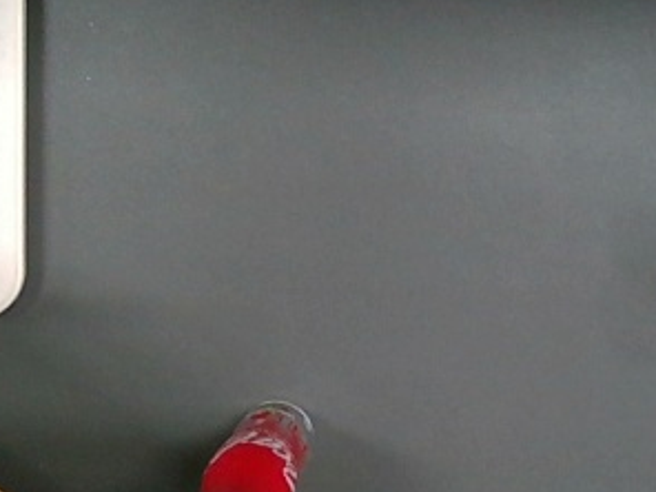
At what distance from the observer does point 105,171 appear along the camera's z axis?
60.7cm

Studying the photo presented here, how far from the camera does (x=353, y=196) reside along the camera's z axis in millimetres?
593

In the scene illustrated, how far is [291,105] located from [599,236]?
230mm

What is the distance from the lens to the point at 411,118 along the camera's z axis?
1.927ft

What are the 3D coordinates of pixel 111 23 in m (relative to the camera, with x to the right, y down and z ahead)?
(-0.145, -0.150, 0.601)

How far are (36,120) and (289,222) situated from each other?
18.6 centimetres

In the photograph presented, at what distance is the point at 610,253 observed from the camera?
1.903 feet

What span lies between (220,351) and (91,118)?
18.2 cm

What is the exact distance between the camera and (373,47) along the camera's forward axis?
0.587 meters

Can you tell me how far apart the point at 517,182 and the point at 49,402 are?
364mm

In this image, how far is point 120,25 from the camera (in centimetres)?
60.1

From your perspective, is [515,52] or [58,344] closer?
[515,52]

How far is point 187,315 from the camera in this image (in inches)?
23.93

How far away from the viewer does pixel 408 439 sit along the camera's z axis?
599 millimetres

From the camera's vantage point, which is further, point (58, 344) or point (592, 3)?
point (58, 344)

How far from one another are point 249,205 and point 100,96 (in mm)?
125

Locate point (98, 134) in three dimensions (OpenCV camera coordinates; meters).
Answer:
(-0.156, -0.076, 0.606)

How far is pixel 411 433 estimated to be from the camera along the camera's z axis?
23.57 inches

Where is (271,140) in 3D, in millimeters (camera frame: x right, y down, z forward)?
(-37, -71, 596)

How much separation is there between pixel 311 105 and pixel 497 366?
0.729ft
